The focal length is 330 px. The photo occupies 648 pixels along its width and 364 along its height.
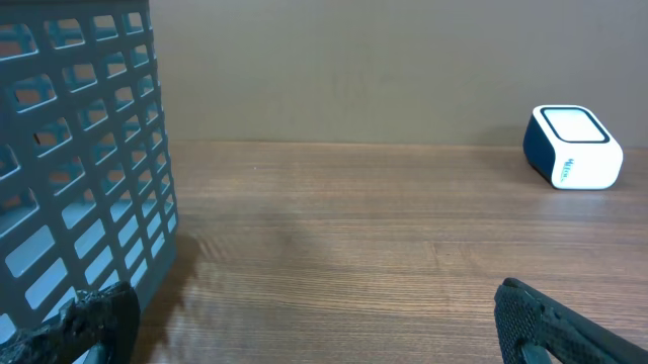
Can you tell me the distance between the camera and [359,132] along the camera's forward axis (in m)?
0.619

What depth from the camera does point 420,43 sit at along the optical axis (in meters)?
0.531

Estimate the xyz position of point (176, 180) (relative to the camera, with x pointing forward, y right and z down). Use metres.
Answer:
(0.515, -0.234, -0.004)

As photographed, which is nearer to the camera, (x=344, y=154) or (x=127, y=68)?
(x=127, y=68)

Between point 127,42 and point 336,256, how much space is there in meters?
0.269

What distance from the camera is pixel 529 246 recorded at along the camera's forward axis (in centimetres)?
36.6

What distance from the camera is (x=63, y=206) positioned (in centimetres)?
17.9

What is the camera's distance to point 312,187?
0.489 metres

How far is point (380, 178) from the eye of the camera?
505 mm

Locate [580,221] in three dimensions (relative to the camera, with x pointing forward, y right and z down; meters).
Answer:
(0.402, 0.315, 0.048)

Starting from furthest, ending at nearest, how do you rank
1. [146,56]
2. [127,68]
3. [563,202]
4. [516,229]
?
1. [563,202]
2. [516,229]
3. [146,56]
4. [127,68]

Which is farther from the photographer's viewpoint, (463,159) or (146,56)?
(463,159)

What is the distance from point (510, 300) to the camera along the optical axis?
0.087m

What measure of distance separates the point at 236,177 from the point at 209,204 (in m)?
0.078

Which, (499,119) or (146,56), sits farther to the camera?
(499,119)

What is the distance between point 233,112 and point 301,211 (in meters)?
0.289

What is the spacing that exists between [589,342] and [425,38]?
0.545 m

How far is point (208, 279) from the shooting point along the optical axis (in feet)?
1.096

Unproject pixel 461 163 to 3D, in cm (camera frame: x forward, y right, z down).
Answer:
(54.3, 22.4, -3.3)

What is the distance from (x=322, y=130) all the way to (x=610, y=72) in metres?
0.483

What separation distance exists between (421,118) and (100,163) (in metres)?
0.511

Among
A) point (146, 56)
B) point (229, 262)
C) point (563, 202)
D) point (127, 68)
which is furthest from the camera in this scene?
point (563, 202)

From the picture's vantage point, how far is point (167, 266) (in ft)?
1.109
